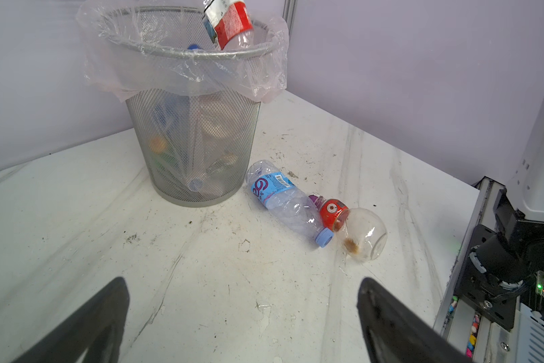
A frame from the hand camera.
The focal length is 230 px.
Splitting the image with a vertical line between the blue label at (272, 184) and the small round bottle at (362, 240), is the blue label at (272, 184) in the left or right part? left
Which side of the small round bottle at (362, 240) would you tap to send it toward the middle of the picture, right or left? right
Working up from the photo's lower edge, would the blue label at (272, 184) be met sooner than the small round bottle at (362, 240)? no
